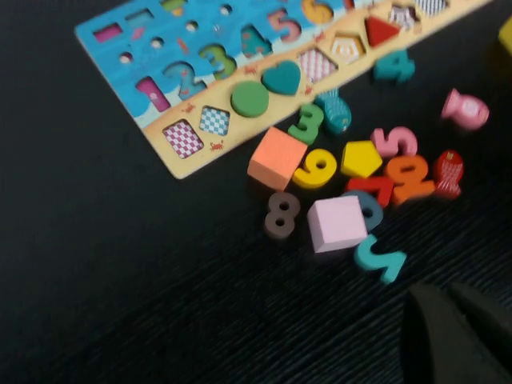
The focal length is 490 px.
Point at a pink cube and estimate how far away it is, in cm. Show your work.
Position in the image: (334, 219)
Endpoints: (309, 229), (363, 217)
Span in the image = sqrt((363 - 309)**2 + (229 - 217)**2) = 55 px
True span ~ 4.6 cm
Distance from the camera = focal length * true span / span in the image = 490 * 4.6 / 55 = 41.0 cm
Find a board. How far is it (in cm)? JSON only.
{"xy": [173, 58], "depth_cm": 48.2}
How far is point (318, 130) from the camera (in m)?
0.437
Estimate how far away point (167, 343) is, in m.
0.380
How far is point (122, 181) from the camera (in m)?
0.431
